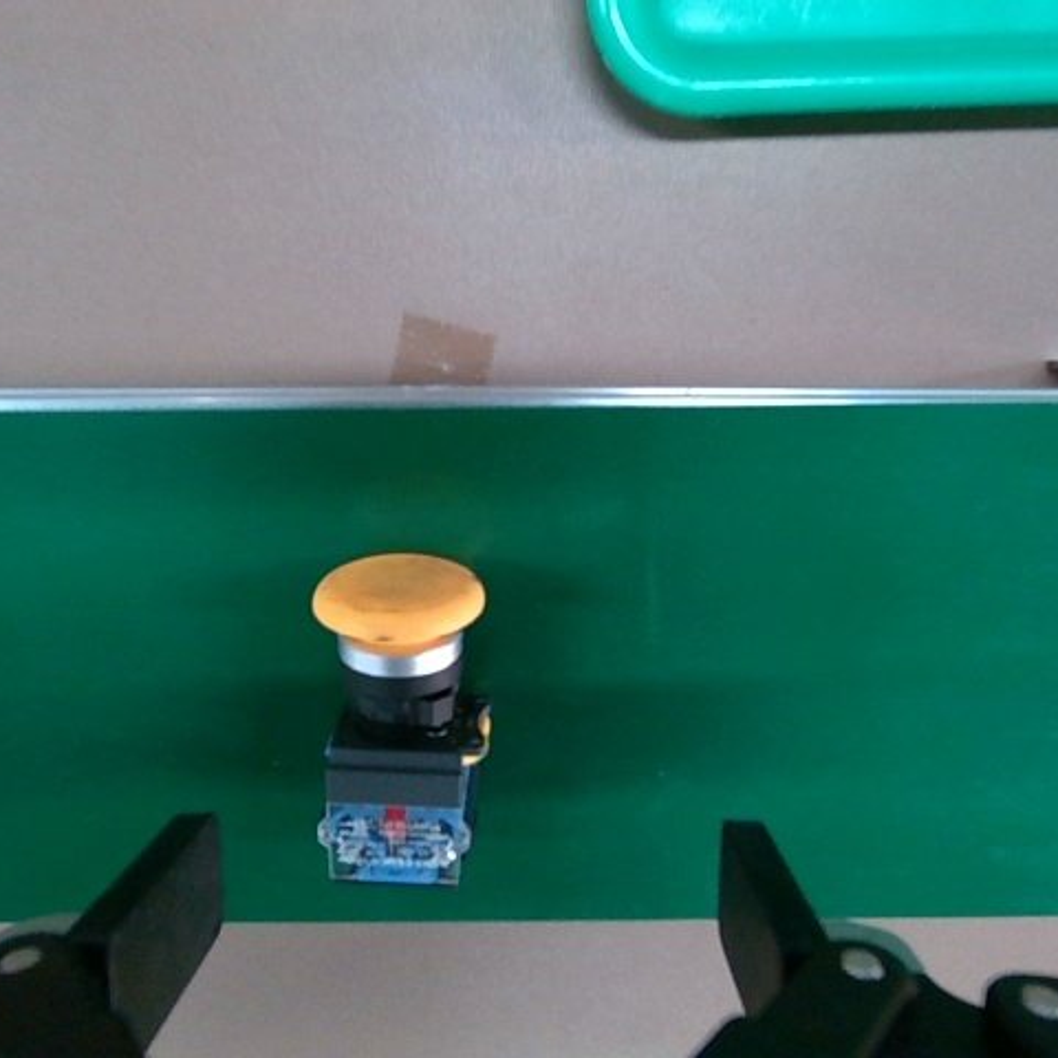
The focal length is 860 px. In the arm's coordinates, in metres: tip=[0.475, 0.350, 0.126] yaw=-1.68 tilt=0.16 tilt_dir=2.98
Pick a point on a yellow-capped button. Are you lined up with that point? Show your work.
Yellow-capped button: pixel (395, 717)
Where the gripper would land: (488, 739)
Error right in the image ≈ -0.021 m
Error up in the image ≈ 0.009 m
Image right, in the arm's axes = (cos(yaw), sin(yaw)) = (cos(-1.68), sin(-1.68)) = (-0.109, -0.994)
Image up, in the arm's axes = (-sin(yaw), cos(yaw)) = (0.994, -0.109)
Move = error right · image right + error up · image up = -0.021 · (-0.109, -0.994) + 0.009 · (0.994, -0.109) = (0.011, 0.020) m
Goal = tip + move = (0.475, 0.350) + (0.011, 0.020) = (0.486, 0.370) m
Distance to move = √(0.011² + 0.020²) = 0.023 m
Lined up (within 0.02 m)? 0.023 ≥ 0.02, so no
